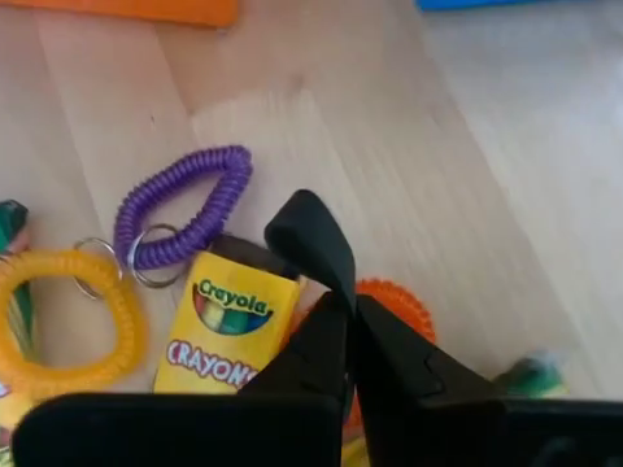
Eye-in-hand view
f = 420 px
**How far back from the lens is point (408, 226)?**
5.8 in

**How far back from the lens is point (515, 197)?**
5.8 in

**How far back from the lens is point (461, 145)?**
5.9 in

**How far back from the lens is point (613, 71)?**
6.0 in

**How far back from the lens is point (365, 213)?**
5.9 in

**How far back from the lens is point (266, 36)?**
6.6 in

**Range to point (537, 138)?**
5.9 in

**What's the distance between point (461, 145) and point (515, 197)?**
1.0 in

